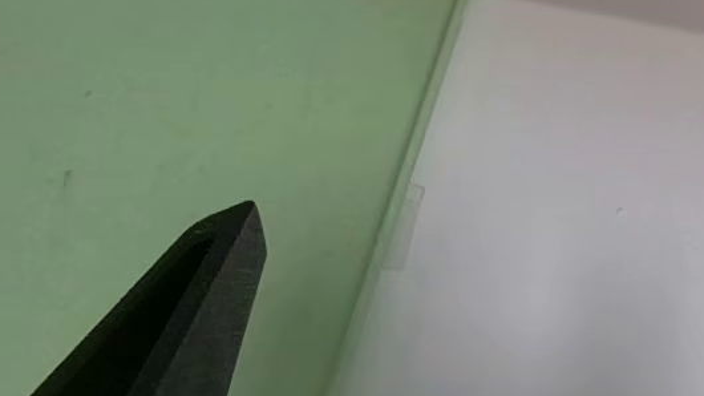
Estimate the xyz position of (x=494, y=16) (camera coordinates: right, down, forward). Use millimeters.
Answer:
(52, -65, 313)

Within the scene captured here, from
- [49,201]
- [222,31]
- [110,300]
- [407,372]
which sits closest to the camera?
[407,372]

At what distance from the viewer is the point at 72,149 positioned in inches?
11.96

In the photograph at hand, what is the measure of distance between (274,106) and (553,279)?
0.111 metres

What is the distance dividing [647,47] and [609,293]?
0.319 feet

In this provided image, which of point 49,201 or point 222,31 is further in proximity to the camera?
point 222,31

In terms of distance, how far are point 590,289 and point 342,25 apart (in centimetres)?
13.0

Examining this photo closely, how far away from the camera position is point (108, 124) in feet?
1.007

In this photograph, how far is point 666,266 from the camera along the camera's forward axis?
25.6 cm

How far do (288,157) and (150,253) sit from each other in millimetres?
52

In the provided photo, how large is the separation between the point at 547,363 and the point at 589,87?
4.01 inches

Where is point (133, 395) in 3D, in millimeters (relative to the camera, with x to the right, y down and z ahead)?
(-20, 19, 86)

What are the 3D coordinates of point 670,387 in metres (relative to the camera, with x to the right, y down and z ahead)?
(0.092, 0.055, 0.237)

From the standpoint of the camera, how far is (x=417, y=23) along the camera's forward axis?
31.2 centimetres

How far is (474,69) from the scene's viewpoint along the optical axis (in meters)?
0.302

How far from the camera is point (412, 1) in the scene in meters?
0.317

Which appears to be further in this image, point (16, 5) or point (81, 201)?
point (16, 5)

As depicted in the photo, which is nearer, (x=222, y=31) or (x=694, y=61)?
(x=694, y=61)

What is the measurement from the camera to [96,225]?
0.288m

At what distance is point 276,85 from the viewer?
30.6 cm

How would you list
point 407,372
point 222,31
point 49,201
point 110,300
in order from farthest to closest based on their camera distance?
point 222,31
point 49,201
point 110,300
point 407,372

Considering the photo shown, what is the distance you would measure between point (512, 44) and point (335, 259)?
0.333 ft

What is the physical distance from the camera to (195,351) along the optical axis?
0.097 m
